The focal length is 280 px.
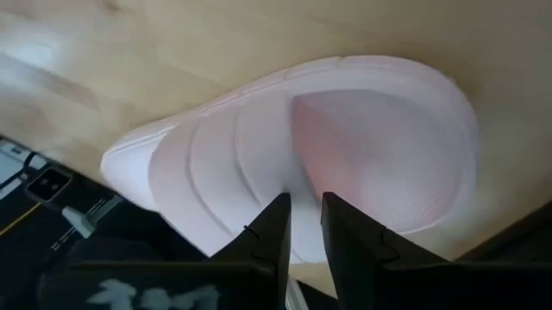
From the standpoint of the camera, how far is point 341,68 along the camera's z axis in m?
0.105

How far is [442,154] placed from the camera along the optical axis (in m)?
0.112

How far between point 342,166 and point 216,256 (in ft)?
0.294

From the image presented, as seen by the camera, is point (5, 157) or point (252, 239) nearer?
point (252, 239)

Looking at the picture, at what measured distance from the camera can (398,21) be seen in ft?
0.297

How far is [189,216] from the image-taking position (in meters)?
0.161

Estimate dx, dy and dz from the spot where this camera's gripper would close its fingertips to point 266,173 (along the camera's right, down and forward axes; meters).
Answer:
(-0.016, -0.011, 0.014)

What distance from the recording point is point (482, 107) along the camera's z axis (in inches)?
3.99

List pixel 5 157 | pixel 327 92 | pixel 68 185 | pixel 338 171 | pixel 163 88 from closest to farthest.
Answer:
pixel 327 92
pixel 338 171
pixel 163 88
pixel 68 185
pixel 5 157

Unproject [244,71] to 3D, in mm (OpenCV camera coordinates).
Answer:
(-16, -41, 134)

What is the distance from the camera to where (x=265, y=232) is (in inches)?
2.82

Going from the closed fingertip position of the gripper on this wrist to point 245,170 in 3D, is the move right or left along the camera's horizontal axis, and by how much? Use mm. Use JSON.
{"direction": "left", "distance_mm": 25}

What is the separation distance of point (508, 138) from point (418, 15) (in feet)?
0.198

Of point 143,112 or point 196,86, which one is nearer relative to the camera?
point 196,86

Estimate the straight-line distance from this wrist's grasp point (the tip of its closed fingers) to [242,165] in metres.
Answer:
0.035

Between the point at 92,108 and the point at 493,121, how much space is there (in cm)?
26.7

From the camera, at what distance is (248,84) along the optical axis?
0.138 meters

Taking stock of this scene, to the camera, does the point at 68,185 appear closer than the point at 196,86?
No

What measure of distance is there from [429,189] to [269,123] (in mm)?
79

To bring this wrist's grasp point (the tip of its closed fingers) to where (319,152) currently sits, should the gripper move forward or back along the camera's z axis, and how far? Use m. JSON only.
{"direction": "forward", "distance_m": 0.026}

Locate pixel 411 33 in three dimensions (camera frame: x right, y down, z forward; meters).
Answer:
(0.045, -0.041, 0.092)

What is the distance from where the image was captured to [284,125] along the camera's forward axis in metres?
0.118

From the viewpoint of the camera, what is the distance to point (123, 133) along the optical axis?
0.238 m

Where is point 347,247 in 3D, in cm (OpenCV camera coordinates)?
(1.9, 2.5, 7.6)

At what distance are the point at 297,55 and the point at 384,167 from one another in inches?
2.51

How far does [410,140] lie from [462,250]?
95 millimetres

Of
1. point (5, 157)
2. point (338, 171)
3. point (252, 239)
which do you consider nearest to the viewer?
point (252, 239)
